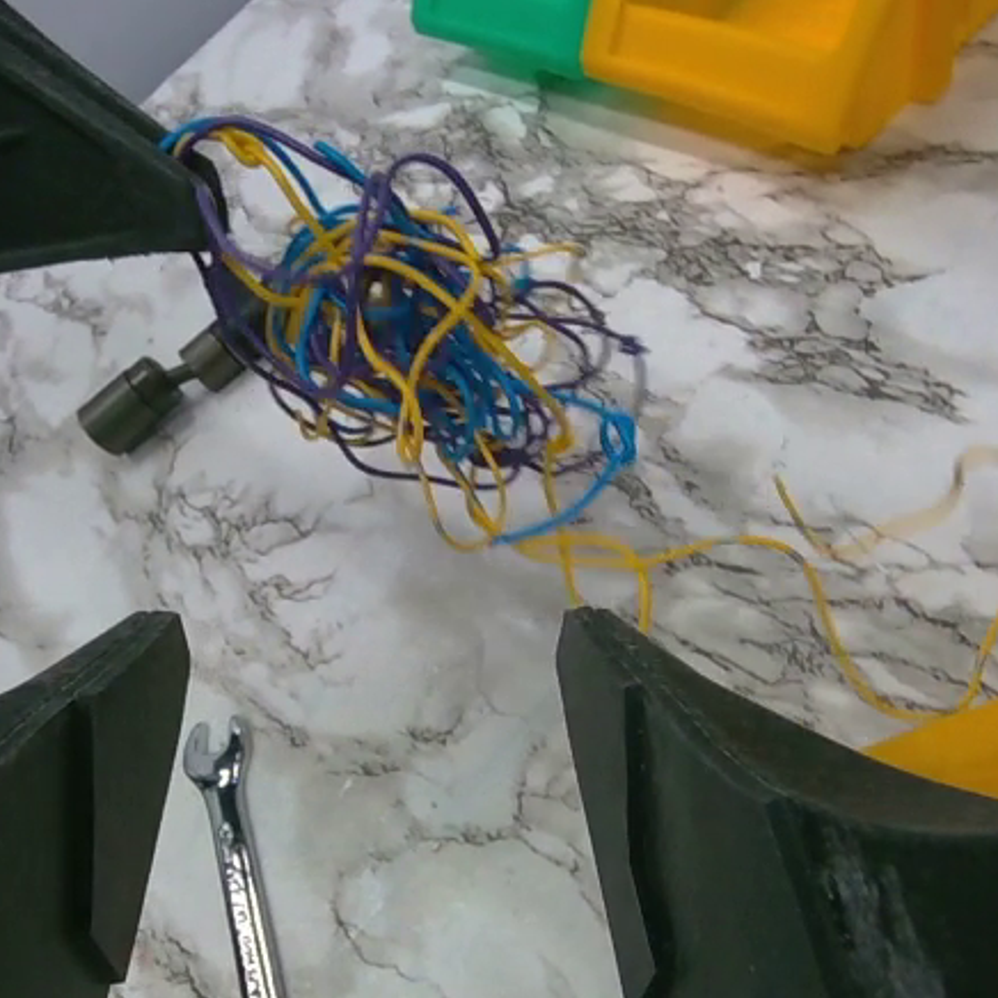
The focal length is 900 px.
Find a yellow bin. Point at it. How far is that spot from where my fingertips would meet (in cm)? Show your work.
Where the fingertips would meet: pixel (369, 632), depth: about 14.9 cm
Yellow bin: pixel (804, 51), depth: about 29.3 cm
Forward = object depth - fingertip depth = 29.3 - 14.9 = 14.4 cm
Right of the fingertips: about 13.7 cm
Down from the fingertips: about -17.2 cm
Total distance = sqrt(forward^2 + right^2 + down^2) = sqrt(14.4^2 + 13.7^2 + (-17.2)^2) = 26.3 cm
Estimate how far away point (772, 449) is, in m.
0.28
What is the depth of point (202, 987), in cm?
26.8
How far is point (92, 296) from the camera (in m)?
0.50
